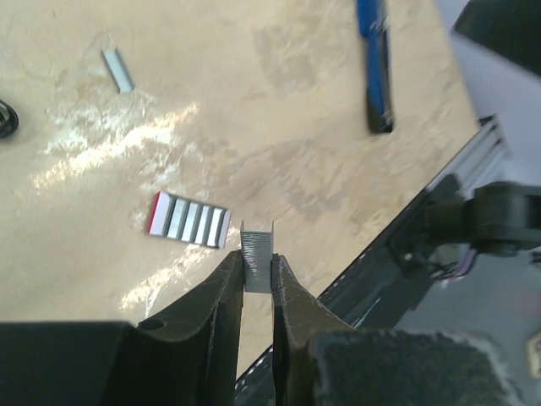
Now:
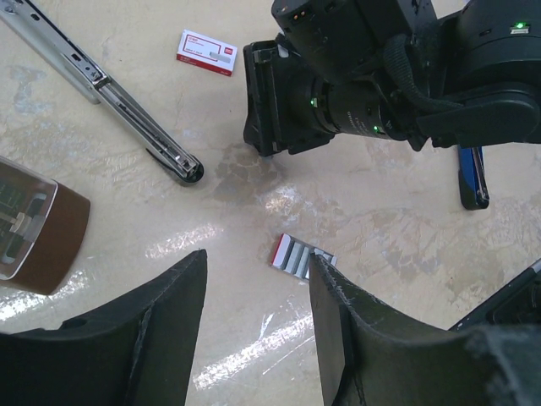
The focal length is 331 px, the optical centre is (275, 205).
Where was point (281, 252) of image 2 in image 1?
[160, 216]
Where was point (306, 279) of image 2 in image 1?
[197, 243]
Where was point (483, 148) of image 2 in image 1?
[393, 60]
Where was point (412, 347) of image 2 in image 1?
on the gripper
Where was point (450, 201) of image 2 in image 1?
[356, 126]
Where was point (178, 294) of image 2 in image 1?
on the gripper
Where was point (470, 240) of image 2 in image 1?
[374, 167]
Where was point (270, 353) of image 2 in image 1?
hidden
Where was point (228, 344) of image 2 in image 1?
hidden
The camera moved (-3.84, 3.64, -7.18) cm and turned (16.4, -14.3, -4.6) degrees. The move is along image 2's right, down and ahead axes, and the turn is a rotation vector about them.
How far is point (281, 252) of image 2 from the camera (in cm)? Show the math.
Match in image 1: (160, 216)
Lens distortion: small
With the camera's turn undone = (160, 216) rotated by (-16.4, 14.3, 4.6) degrees = (240, 305)
Disparity in y = 305 - 252 = 53 px
Pixels from centre = 305 - 205 = 100 px
Depth = (focal length × move down - pixels from centre × move ahead) / disparity = (331 × 3.64 - 100 × (-7.18)) / 53 = (1204.84 - (-718)) / 53 = 1922.84 / 53 = 36.3 cm
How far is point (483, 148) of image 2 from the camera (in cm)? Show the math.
Match in image 1: (393, 60)
Lens distortion: small
With the camera's turn undone = (393, 60) rotated by (-16.4, 14.3, 4.6) degrees = (492, 165)
Disparity in y = 165 - 148 = 17 px
Pixels from centre = 165 - 205 = -40 px
Depth = (focal length × move down - pixels from centre × move ahead) / disparity = (331 × 3.64 - (-40) × (-7.18)) / 17 = (1204.84 - 287.2) / 17 = 917.64 / 17 = 54.0 cm
